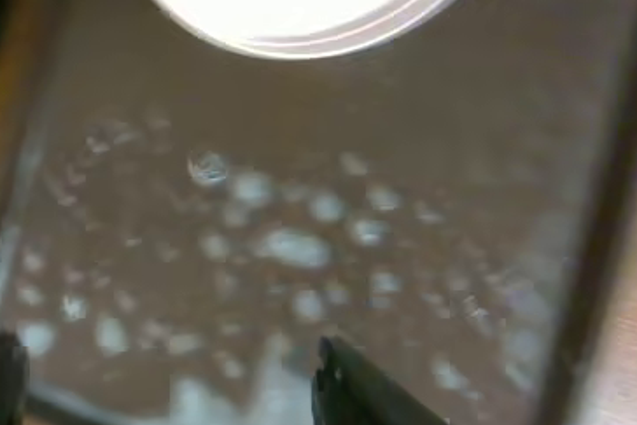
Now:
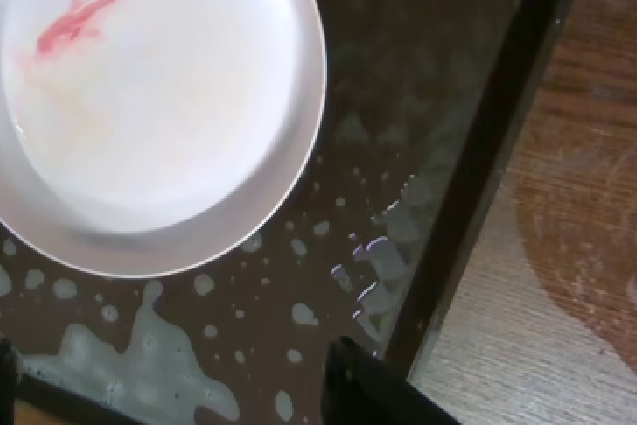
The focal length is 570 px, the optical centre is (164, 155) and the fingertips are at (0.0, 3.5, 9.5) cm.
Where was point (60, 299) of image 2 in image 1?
[177, 353]
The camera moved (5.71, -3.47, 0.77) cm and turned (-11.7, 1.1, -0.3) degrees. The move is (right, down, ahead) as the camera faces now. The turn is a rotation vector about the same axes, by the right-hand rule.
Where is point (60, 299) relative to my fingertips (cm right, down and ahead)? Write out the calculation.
In image 1: (177, 353)
Lens distortion: small
Without the rotation = (177, 353) rotated by (11.7, -1.1, 0.3) degrees = (165, 230)
Parallax in x = 165 - 60 = 105 px
Pixels from centre = 165 - 164 = 1 px
Depth = (focal length * move right - pixels from centre * move ahead) / parallax = (570 * 5.71 - 1 * 0.77) / 105 = (3254.7 - 0.77) / 105 = 3253.93 / 105 = 31.0 cm
Right of the camera = (x - centre x) * depth / focal length = (60 - 164) * 31.0 / 570 = -5.7 cm
Down from the camera = (y - centre y) * depth / focal length = (299 - 155) * 31.0 / 570 = 7.8 cm
Offset = (right, down, depth) - fingertips = (-5.7, 7.8, 31.0) - (0.0, 3.5, 9.5) = (-5.7, 4.3, 21.5) cm
If I closed now, would that point be between the fingertips? no
